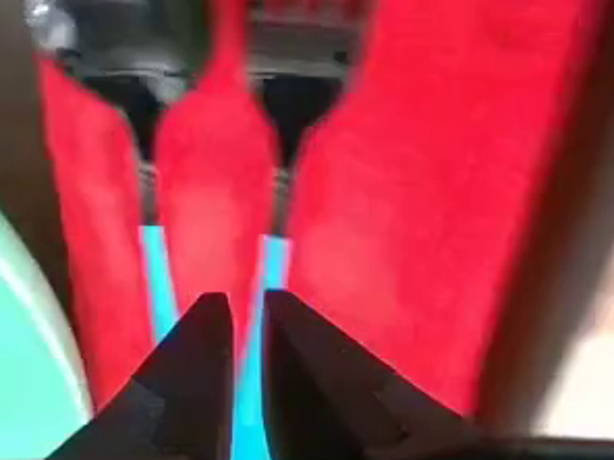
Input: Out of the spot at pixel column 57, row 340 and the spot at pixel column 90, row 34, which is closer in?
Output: The spot at pixel column 90, row 34 is in front.
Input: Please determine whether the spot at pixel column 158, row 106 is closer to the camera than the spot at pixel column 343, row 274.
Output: yes
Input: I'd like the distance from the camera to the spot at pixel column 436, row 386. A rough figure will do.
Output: Roughly 20 cm.
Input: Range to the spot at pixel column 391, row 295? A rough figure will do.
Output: About 18 cm from the camera.
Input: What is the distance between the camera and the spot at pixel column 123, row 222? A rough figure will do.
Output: Close to 18 cm.
